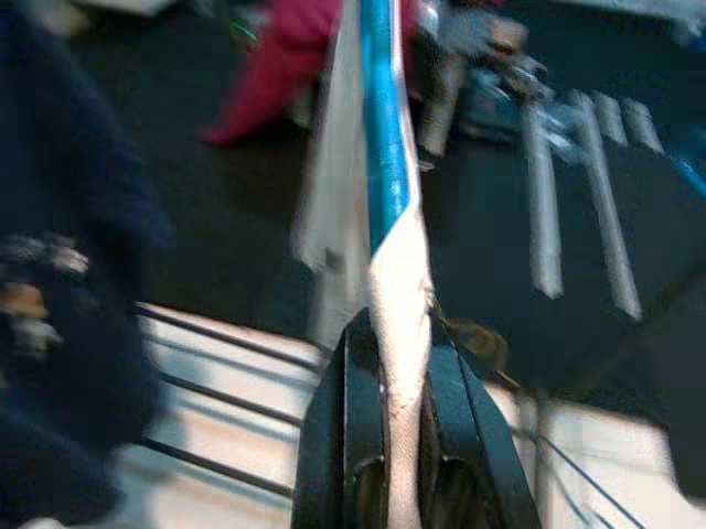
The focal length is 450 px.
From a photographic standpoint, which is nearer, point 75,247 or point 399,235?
point 399,235

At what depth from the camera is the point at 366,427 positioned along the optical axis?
2.65 inches

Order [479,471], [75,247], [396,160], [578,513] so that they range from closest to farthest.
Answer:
[479,471]
[396,160]
[75,247]
[578,513]

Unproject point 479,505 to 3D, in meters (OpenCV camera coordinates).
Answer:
(0.018, 0.036, 0.063)

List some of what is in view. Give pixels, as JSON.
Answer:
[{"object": "blue hanger", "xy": [381, 121]}]

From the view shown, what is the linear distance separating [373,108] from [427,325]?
0.058 meters

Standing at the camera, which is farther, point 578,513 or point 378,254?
point 578,513

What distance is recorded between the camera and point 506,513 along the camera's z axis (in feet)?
0.208

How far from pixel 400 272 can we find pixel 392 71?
64mm

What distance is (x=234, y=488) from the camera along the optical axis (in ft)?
2.512

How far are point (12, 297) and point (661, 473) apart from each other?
1.079 meters

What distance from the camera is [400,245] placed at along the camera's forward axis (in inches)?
3.21

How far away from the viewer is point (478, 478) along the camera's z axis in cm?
6.3

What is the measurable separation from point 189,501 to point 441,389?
84.6 cm

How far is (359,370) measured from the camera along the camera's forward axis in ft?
0.243

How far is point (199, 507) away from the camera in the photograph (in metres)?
0.757

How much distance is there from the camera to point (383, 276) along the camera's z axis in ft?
0.259

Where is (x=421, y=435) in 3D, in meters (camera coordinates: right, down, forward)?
(0.011, 0.029, 0.073)
